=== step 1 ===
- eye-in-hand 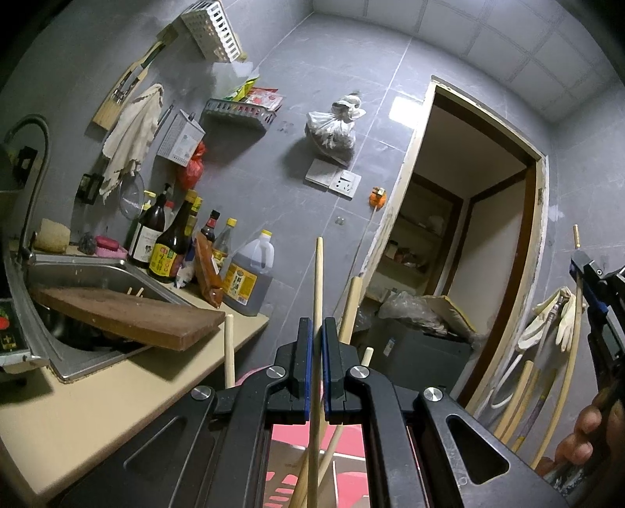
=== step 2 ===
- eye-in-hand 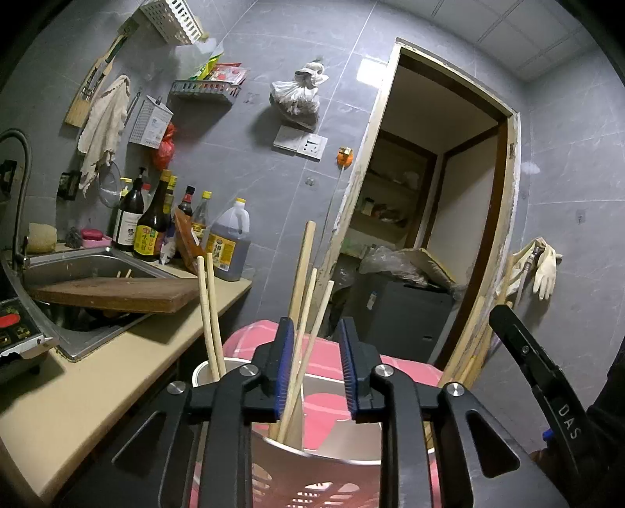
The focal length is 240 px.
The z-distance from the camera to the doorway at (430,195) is 192.6 centimeters.
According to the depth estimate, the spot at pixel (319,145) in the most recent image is 74.1 centimeters from the camera.
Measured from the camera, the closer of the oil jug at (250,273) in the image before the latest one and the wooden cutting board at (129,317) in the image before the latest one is the wooden cutting board.
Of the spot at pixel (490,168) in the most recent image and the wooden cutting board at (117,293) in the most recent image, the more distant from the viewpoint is the spot at pixel (490,168) in the most recent image.
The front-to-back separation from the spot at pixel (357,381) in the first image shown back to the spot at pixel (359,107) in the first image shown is 68.4 centimeters.
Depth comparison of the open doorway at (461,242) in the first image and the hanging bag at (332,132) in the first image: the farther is the open doorway.
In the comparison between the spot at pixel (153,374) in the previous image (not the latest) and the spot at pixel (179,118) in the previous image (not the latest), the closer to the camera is the spot at pixel (153,374) in the previous image (not the latest).
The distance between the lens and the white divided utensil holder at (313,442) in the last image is 21.1 centimeters.
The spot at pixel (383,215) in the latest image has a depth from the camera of 207.3 centimeters.
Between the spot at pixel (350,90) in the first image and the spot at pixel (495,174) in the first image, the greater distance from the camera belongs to the spot at pixel (495,174) in the first image.
